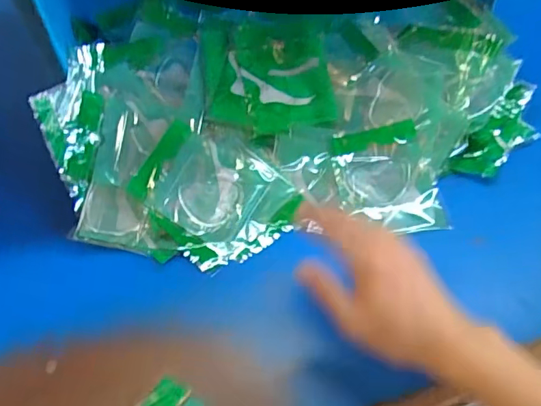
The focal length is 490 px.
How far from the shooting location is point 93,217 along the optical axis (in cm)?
52.5

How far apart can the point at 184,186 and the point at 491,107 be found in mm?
380

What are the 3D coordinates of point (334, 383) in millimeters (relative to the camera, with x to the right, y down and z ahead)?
(55, 154, 421)

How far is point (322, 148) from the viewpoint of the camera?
56.4cm

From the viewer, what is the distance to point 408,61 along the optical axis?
1.883 ft

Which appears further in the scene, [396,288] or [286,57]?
[286,57]

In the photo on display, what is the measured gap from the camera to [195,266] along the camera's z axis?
19.97 inches

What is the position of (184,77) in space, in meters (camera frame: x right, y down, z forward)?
(-0.100, -0.146, 0.573)

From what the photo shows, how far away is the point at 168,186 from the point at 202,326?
0.159m

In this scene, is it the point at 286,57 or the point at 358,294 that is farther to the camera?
the point at 286,57

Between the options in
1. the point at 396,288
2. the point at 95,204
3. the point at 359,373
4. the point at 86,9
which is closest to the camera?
the point at 396,288

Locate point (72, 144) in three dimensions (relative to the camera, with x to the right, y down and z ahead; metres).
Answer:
(-0.209, -0.062, 0.519)

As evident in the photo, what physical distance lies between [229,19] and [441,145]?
29.0 cm

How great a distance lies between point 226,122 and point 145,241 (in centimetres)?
16.2

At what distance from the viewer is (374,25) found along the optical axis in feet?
1.946

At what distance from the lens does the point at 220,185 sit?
543 millimetres

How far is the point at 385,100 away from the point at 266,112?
0.138 metres

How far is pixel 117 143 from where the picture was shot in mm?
542

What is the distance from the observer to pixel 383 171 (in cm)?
55.3

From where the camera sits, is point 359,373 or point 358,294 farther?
point 359,373

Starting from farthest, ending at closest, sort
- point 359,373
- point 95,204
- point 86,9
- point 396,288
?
point 86,9
point 95,204
point 359,373
point 396,288

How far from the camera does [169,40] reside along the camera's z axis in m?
0.580

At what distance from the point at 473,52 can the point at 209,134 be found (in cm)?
32.5
